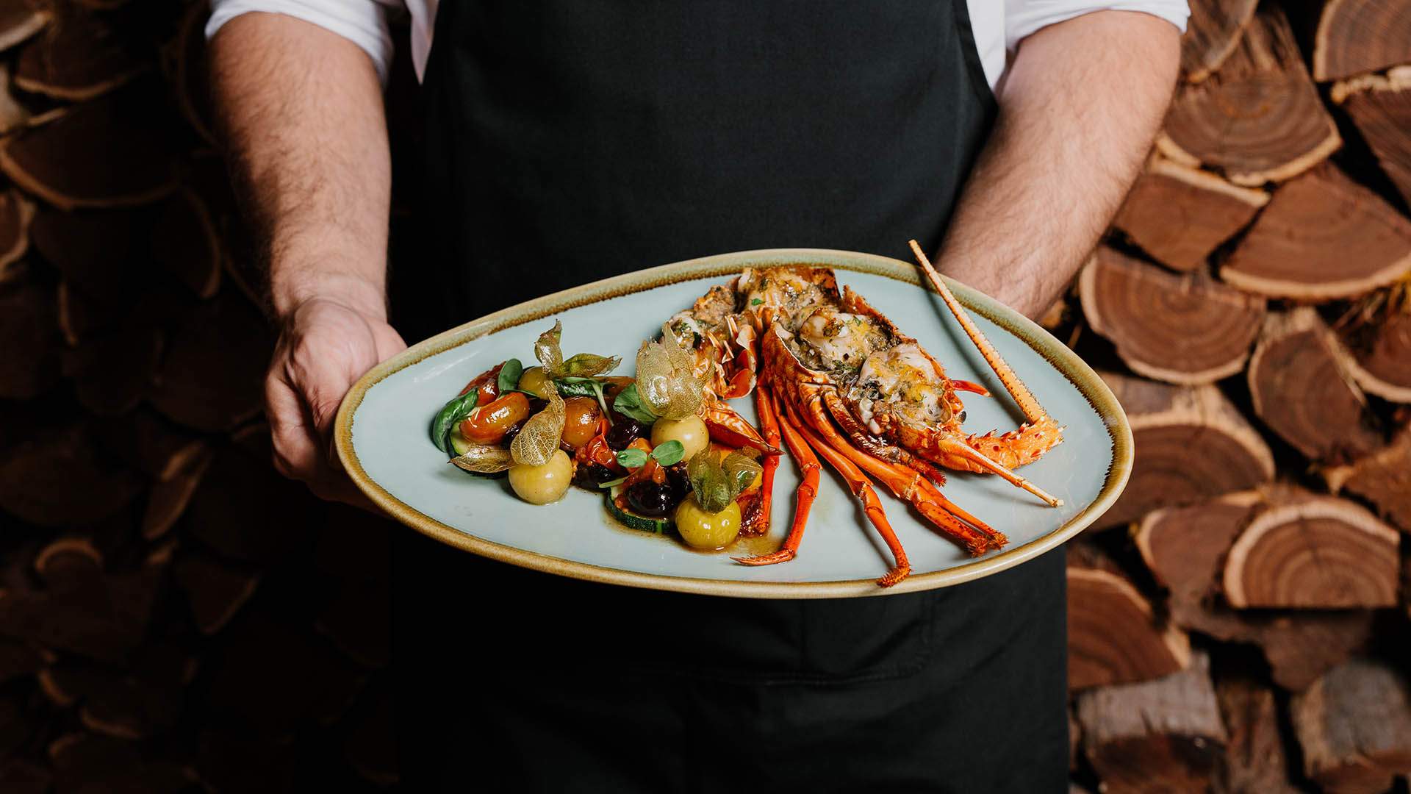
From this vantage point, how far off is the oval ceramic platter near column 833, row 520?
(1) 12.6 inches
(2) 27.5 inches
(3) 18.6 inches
3
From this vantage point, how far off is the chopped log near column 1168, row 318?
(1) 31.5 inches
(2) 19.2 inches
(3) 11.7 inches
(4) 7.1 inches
1
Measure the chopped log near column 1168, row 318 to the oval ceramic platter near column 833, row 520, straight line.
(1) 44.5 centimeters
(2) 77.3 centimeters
1
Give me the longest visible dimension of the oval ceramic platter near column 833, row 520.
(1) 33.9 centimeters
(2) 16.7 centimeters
1
